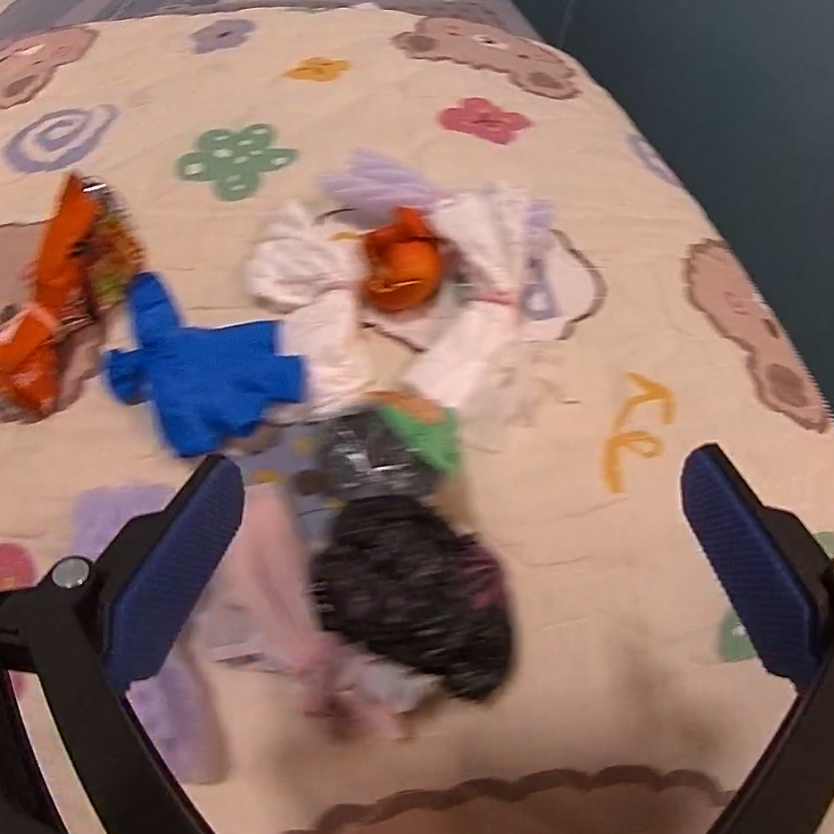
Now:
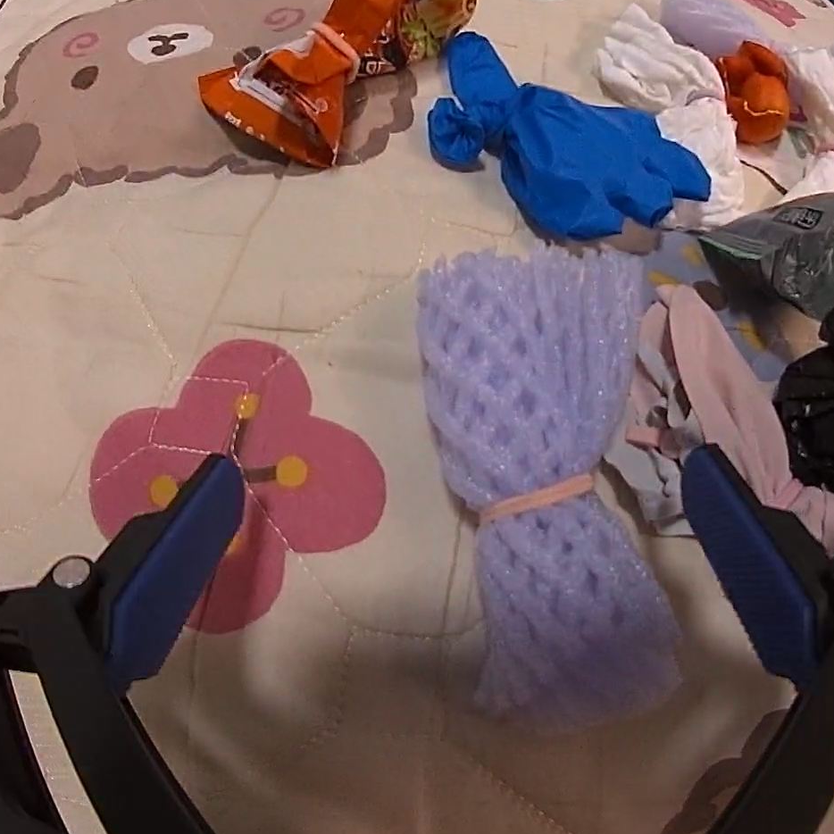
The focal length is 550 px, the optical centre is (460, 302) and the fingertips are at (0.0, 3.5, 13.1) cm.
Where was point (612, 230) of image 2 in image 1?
[209, 448]
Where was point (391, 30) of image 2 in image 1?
[82, 293]
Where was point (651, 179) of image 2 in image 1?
[245, 396]
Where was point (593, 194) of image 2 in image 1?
[191, 423]
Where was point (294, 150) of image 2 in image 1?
[27, 403]
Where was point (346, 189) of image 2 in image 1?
[56, 431]
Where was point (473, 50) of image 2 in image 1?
[147, 290]
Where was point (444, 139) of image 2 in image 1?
[114, 382]
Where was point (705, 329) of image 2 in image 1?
[262, 524]
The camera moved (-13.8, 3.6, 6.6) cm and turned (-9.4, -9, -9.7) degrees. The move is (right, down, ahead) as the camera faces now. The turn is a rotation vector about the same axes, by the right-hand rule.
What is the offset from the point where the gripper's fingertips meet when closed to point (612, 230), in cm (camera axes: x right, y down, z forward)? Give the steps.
In image 1: (209, 448)
Lens distortion: too large to triangulate
Depth ~ 18.6 cm
Right of the camera ~ 5.3 cm
Down from the camera ~ -2.5 cm
From the fingertips = (right, down, depth) - fingertips = (5.3, -2.5, 18.6) - (0.0, 3.5, 13.1) = (5.3, -6.0, 5.5) cm
Between the fingers? no
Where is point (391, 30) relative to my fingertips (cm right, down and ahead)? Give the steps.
In image 1: (82, 293)
Lens distortion: too large to triangulate
Depth ~ 21.9 cm
Right of the camera ~ -3.0 cm
Down from the camera ~ -11.9 cm
From the fingertips = (right, down, depth) - fingertips = (-3.0, -11.9, 21.9) - (0.0, 3.5, 13.1) = (-3.0, -15.4, 8.8) cm
Between the fingers? no
